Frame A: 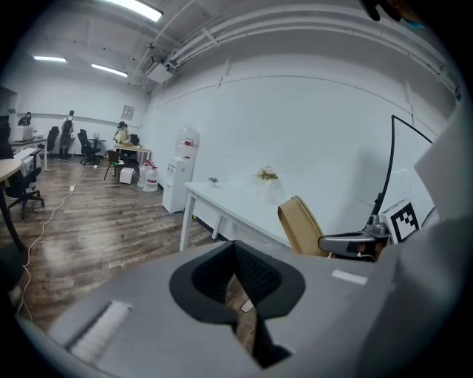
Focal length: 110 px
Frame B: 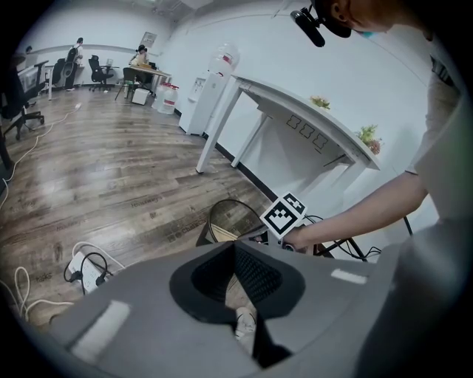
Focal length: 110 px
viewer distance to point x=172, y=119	159 cm
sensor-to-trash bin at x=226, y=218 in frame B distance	71 cm
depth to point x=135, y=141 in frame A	338 cm
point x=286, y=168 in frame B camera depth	102 cm
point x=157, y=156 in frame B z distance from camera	80 cm
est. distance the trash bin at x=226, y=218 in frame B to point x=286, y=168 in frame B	76 cm
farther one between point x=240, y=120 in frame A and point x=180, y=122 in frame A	point x=180, y=122 in frame A
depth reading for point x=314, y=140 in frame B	55 cm
